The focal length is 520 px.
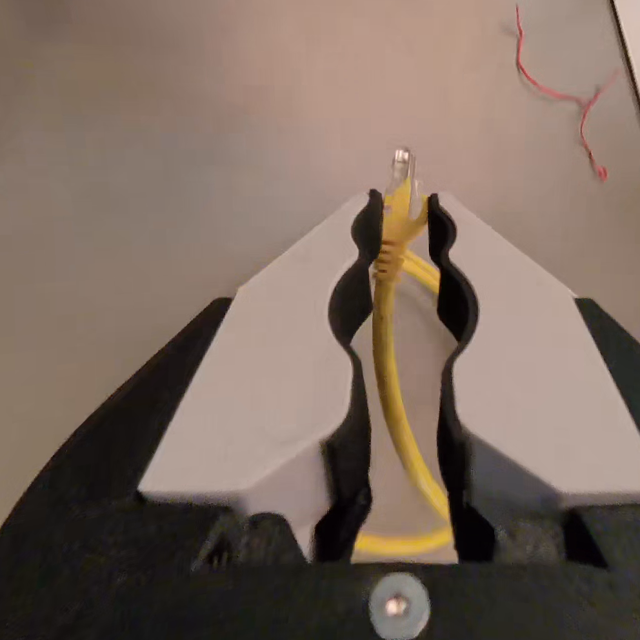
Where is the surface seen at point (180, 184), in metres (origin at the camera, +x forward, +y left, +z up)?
(0.262, 0.065, 0.069)

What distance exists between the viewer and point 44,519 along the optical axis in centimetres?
7.0

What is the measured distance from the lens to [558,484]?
64 millimetres

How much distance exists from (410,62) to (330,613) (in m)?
0.30

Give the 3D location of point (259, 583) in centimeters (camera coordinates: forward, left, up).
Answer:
(5.7, 0.5, -2.5)

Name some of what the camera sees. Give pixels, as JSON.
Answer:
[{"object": "clear plug", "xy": [402, 168]}, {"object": "yellow ethernet cord", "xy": [383, 332]}]

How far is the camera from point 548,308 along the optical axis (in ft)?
0.29

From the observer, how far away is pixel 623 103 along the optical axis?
32.2 centimetres

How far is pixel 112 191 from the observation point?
0.26m

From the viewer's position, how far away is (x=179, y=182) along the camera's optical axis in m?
0.26

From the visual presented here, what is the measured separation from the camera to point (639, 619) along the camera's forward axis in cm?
4.9

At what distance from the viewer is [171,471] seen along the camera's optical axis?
73 millimetres
